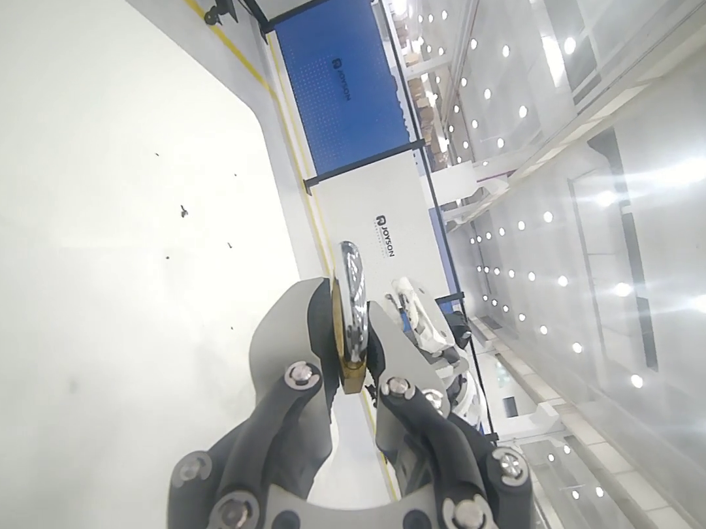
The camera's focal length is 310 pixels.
<question>How long is the curved silver shackle located at [350, 309] physically?</question>
<answer>About 2.2 in</answer>
